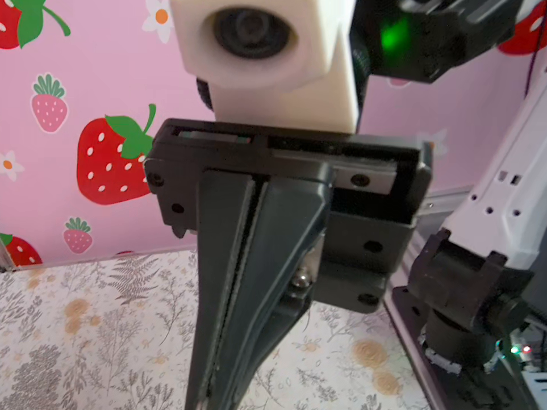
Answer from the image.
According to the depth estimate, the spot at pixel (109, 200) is 69.6 centimeters from the camera.
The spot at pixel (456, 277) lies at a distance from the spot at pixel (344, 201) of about 30.9 centimeters.
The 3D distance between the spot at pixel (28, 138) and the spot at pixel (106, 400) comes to 45.4 centimeters.
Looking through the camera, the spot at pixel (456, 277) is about 43.2 centimeters away.
